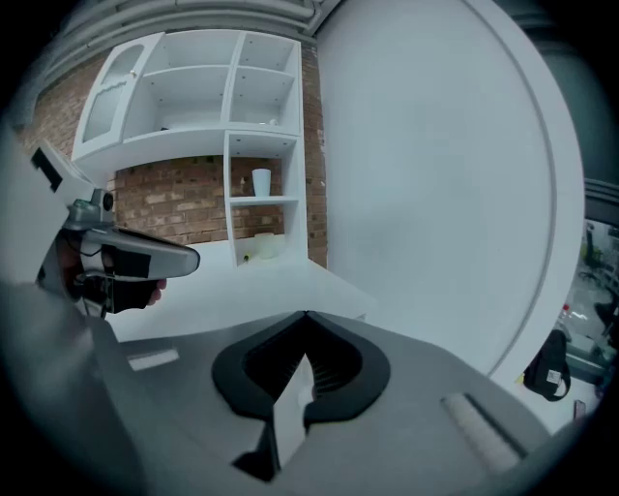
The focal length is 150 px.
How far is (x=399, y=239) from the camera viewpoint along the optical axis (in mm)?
565

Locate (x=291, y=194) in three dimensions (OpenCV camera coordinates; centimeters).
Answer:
(-7.7, -20.9, 62.3)

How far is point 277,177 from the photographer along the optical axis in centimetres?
80.7

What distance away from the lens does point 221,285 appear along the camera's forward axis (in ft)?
1.250

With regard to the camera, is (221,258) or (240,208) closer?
(221,258)

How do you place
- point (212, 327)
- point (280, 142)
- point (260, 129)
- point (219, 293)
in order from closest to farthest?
point (212, 327), point (219, 293), point (260, 129), point (280, 142)

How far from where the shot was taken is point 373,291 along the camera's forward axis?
2.358 ft

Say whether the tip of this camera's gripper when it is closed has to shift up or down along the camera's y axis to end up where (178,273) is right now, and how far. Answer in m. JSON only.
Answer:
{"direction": "up", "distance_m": 0.024}

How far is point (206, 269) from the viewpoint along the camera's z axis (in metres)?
0.480

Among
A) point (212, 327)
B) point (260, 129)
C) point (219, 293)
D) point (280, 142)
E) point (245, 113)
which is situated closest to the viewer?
point (212, 327)

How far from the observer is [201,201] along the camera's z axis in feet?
2.116

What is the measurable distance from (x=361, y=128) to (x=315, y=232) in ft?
2.232

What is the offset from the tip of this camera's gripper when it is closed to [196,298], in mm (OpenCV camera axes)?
(-277, 91, 196)

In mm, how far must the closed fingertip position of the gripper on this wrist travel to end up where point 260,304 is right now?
246

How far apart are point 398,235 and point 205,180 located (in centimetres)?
96.9

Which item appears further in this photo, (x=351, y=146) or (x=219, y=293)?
(x=351, y=146)

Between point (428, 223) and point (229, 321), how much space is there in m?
0.669

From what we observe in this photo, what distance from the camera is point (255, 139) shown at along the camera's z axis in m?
0.468

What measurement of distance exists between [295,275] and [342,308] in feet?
0.670

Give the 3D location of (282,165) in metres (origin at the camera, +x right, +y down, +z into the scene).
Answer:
(-0.132, -0.387, 0.684)

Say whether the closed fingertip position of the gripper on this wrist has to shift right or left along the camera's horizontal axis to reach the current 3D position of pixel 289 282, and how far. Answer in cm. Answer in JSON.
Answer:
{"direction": "left", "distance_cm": 5.0}

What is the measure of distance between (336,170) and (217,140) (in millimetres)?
665

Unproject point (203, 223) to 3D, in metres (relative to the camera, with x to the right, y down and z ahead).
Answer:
(-0.554, -0.097, 0.669)

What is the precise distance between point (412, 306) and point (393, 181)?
0.547 m

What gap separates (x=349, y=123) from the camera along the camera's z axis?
677 millimetres

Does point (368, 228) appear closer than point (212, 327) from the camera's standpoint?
No

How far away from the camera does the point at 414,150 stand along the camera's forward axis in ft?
1.428
